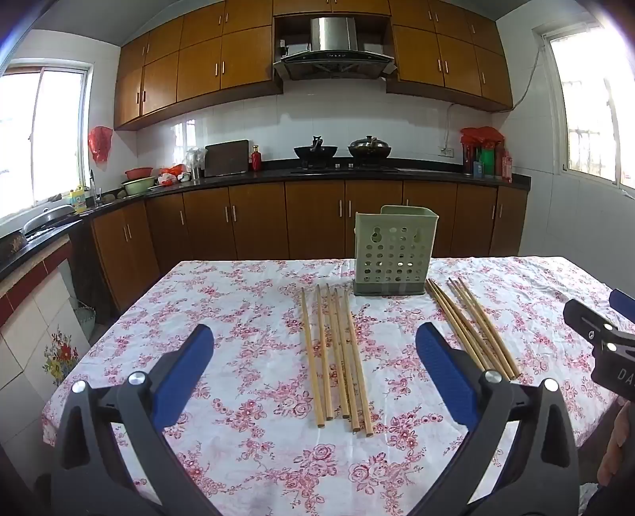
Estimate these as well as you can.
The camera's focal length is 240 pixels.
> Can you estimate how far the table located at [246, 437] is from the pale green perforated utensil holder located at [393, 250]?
32.2 cm
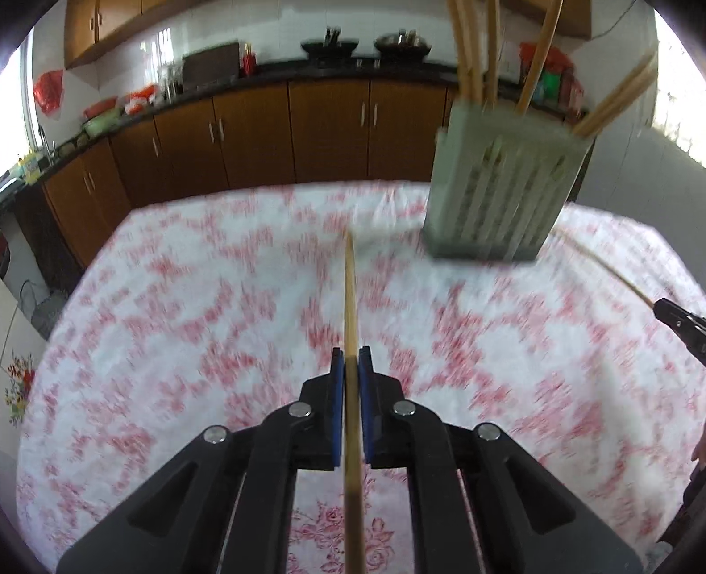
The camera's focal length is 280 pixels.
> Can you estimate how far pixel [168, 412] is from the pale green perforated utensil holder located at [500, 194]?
29.0 cm
